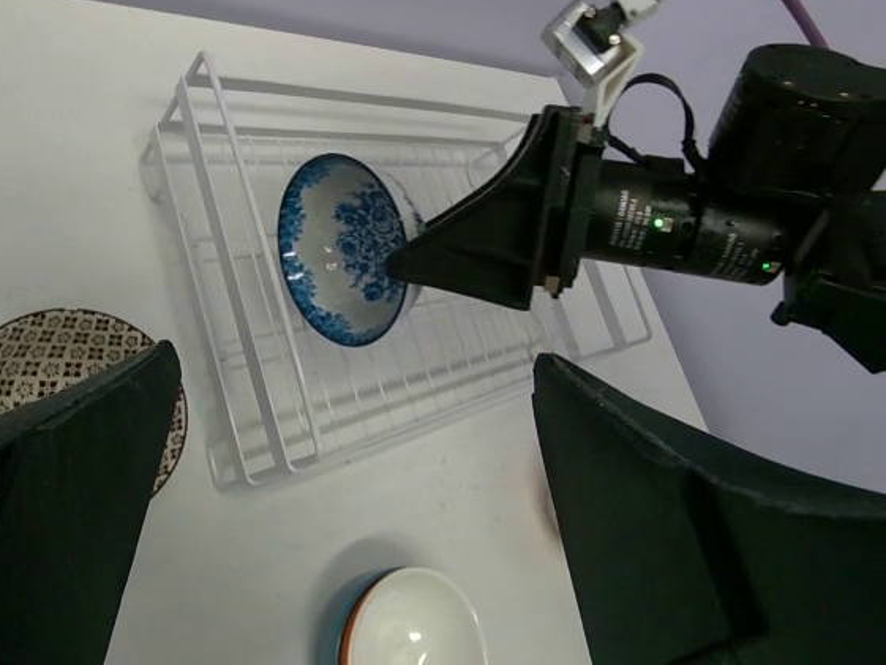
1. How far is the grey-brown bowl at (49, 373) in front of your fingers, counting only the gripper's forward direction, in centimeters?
11cm
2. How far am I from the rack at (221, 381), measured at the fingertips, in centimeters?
32cm
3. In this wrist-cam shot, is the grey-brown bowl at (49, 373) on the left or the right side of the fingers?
left
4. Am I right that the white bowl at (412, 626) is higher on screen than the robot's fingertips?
no
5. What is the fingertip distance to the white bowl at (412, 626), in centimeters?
38cm
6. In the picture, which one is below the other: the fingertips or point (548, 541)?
point (548, 541)
